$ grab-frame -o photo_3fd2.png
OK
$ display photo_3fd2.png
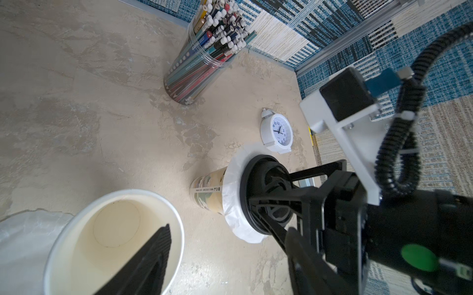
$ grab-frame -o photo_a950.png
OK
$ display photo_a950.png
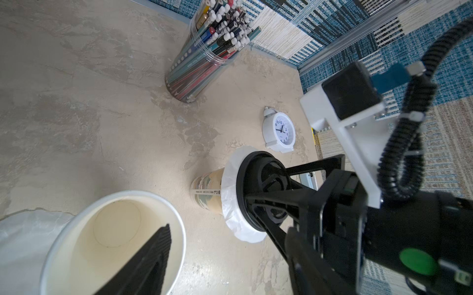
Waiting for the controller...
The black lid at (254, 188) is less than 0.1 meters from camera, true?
Nope

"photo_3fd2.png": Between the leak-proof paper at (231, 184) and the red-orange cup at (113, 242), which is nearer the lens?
The leak-proof paper

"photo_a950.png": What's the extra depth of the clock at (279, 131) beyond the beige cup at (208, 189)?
0.232 meters

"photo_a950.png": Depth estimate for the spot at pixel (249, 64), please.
0.526 meters

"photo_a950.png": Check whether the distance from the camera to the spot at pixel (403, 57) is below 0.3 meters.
Nope

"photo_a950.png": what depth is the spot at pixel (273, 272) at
0.396 meters

